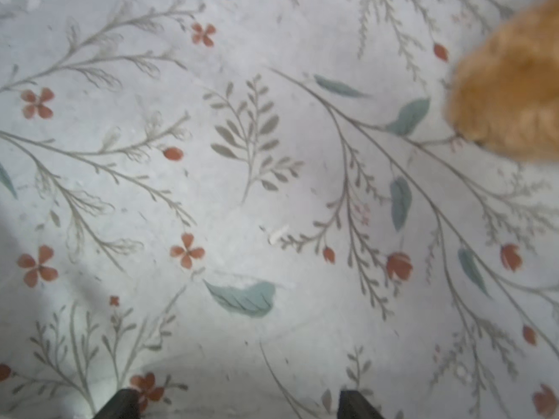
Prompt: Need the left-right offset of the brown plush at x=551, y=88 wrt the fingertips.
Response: 4.3 in right

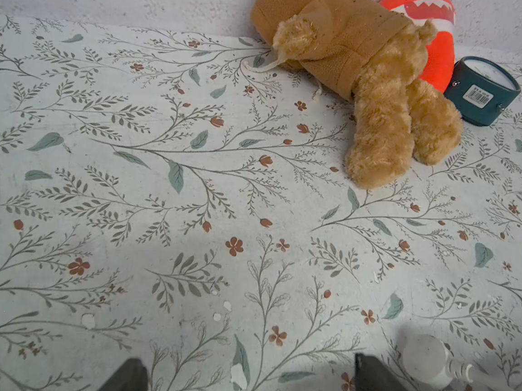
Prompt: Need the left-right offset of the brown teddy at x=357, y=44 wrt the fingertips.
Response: 4.0 in right

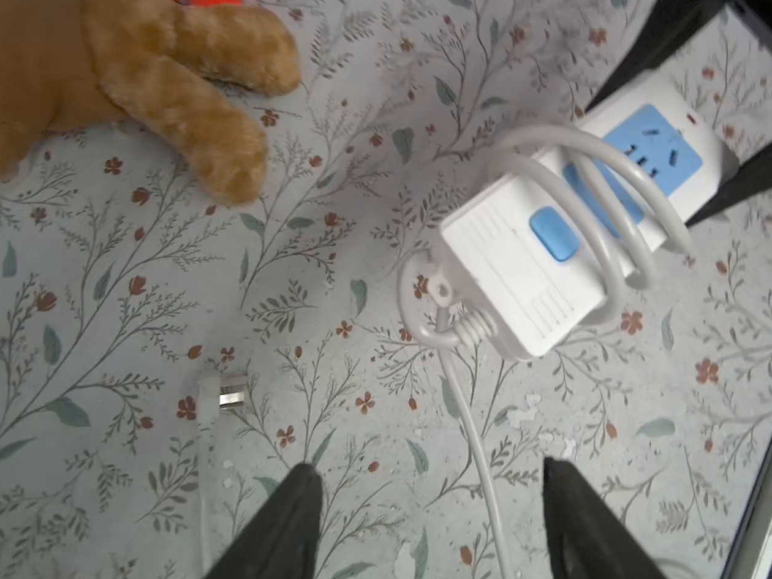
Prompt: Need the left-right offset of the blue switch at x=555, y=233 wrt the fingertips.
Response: 1.7 in right

